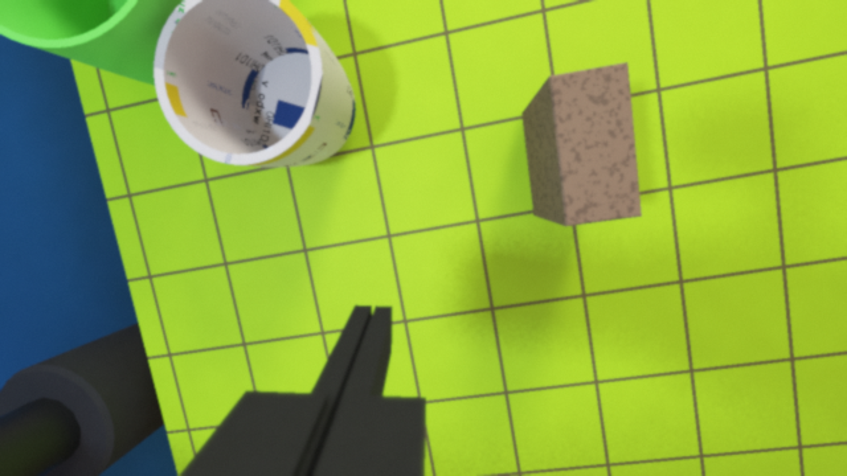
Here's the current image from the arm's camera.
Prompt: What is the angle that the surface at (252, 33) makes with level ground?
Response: 86 degrees

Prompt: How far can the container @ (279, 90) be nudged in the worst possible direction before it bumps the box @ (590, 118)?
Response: 9 cm

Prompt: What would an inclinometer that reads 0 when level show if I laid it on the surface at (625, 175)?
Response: 0 degrees

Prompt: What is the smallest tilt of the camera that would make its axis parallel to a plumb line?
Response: 9 degrees

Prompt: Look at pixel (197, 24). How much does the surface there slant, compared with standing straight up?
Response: 0 degrees

